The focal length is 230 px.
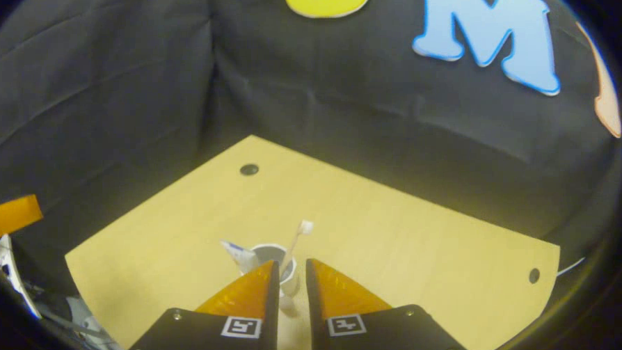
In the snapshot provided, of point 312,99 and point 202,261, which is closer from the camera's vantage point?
point 202,261

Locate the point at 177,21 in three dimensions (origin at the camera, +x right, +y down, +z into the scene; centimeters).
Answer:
(-57.3, -75.7, 62.2)

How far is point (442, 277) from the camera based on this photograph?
1.179ft

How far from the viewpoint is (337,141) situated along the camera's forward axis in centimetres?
67.9

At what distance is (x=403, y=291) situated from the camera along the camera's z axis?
349 mm

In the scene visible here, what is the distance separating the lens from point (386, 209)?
521 millimetres

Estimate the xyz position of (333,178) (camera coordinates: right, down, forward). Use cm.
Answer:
(6.2, 1.1, 60.5)

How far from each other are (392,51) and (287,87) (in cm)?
36.6

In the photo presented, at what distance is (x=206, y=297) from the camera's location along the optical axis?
1.053ft

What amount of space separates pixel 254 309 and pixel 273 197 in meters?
0.46

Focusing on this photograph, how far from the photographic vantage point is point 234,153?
0.69m

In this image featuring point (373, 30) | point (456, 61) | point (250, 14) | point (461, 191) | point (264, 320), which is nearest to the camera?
point (264, 320)

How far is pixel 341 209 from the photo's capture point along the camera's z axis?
0.52 metres

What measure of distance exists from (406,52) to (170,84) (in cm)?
98.3

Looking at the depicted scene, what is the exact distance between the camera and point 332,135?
2.230ft

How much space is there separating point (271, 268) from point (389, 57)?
0.55m

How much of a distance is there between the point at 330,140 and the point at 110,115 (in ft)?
3.33

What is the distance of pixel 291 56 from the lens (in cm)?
59.9

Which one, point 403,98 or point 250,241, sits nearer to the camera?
point 250,241

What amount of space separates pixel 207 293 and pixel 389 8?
79.7 centimetres

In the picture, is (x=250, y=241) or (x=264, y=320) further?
(x=250, y=241)

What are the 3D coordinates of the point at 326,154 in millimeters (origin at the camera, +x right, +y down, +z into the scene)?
(52, -75, 735)

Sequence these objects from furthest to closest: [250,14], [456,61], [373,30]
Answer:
[250,14] → [373,30] → [456,61]
